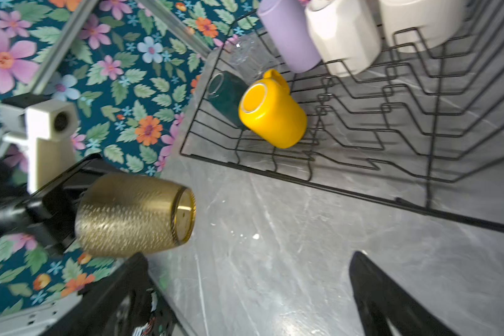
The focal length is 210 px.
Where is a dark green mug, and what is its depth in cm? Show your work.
Location: (226, 98)
Edge pixels: (220, 114), (247, 85)
Apparent size = sqrt((247 - 220)**2 + (114 - 85)**2) = 40 px
Real size ~ 7.4 cm
Distance = focal length * real size / apparent size = 210 * 7.4 / 40 = 38.9 cm
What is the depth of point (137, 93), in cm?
73.8
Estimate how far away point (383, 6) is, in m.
0.26
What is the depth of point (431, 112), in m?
0.27
